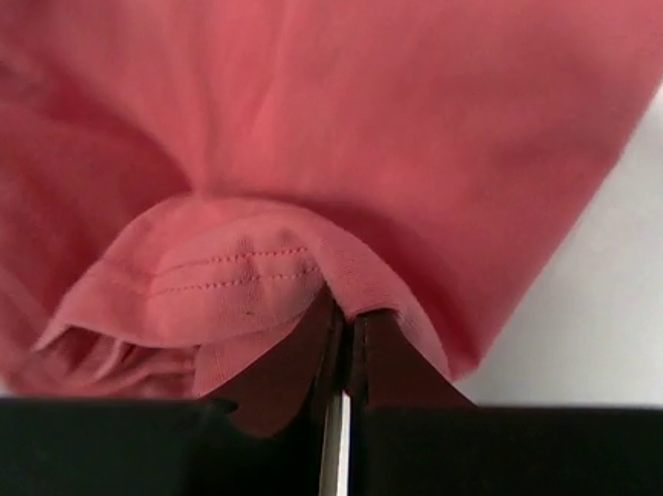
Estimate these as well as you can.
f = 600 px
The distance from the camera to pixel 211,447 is 38 mm.
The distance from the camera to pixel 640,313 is 180 mm.
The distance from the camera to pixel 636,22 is 151 mm.
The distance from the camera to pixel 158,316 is 150 mm.
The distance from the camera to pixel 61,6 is 217 mm.
